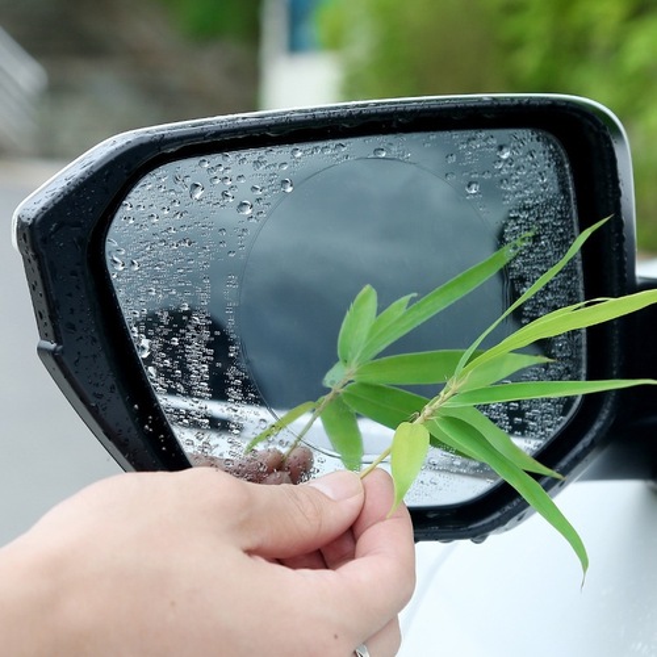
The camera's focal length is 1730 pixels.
Prompt: how wide would u say the black mirror housing is
[inches] Just the number.
Response: 9.3

Prompt: Guess how far the black mirror housing is from the lens. [inches] Just the number.
Response: 25.4

